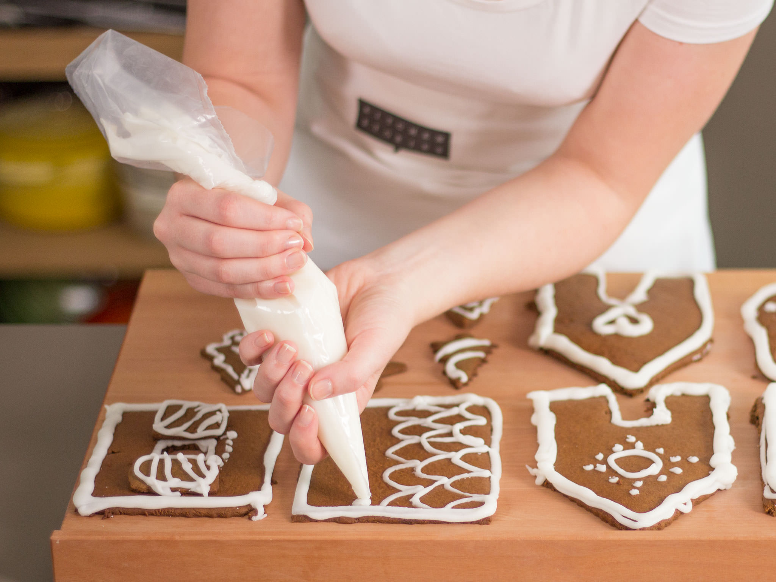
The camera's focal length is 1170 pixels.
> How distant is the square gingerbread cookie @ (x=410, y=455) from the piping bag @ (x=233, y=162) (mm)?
256 mm
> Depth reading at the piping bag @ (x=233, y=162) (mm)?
805 mm
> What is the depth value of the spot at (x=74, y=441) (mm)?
968 mm
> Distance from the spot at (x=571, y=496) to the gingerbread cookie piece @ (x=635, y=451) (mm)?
70 mm
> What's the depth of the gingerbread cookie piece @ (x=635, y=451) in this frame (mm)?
881 mm
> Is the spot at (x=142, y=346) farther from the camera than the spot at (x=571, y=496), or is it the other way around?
the spot at (x=142, y=346)
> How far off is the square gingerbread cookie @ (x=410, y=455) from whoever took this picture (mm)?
881 mm
